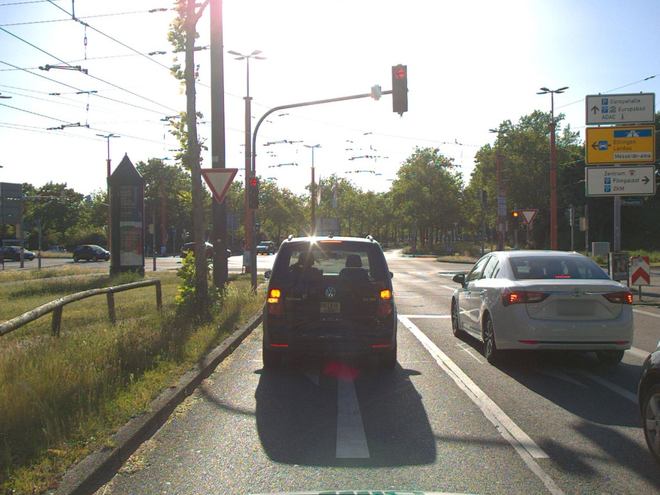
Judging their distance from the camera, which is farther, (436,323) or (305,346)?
(436,323)

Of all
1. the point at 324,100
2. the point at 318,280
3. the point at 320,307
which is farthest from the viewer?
the point at 324,100

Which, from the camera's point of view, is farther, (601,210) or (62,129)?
(601,210)

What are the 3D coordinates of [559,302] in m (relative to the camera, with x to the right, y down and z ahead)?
(2.83, 0.64, 8.19)

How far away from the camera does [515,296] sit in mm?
8175

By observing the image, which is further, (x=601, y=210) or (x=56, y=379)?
(x=601, y=210)

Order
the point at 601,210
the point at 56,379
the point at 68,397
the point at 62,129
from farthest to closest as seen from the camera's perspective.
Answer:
the point at 601,210 > the point at 62,129 > the point at 56,379 > the point at 68,397

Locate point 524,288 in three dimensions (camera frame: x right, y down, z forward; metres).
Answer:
(2.43, 0.49, 8.29)

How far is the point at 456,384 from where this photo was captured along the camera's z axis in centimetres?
756

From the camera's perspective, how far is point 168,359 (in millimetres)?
7929

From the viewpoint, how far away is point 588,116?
73.3 feet

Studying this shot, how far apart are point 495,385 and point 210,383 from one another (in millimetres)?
3182

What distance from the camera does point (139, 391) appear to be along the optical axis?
616 centimetres

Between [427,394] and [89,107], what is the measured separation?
18.3 metres

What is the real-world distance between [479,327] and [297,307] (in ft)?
11.1

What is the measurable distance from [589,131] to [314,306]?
17777mm

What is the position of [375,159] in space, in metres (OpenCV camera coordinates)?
(2.52, -4.61, 36.43)

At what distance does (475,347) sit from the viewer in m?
10.2

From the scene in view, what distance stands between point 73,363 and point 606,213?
69.4 meters

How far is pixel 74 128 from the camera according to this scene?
22165mm

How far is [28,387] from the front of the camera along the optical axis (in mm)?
4702

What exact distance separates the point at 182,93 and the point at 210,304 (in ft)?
12.5

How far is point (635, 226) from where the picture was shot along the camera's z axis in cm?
7024
